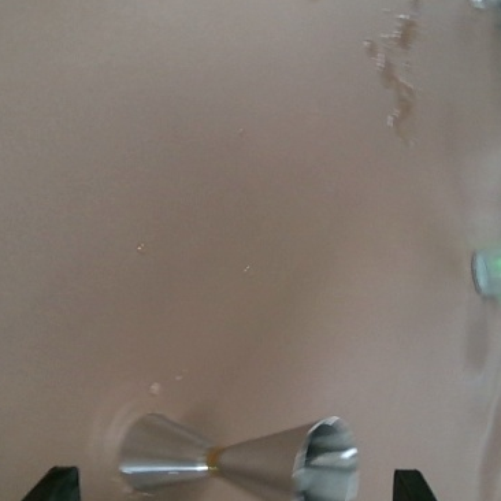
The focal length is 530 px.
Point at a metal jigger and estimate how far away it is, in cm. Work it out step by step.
Location: (241, 470)
Endpoints: (119, 473), (357, 476)
Size in the image = sqrt((357 - 119)^2 + (476 - 473)^2) = 238 px
Real size: about 12.5 cm
Depth = focal length * real size / size in the image = 530 * 12.5 / 238 = 27.8 cm
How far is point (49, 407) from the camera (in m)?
0.25
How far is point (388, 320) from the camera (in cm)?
54.8
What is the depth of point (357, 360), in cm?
49.0
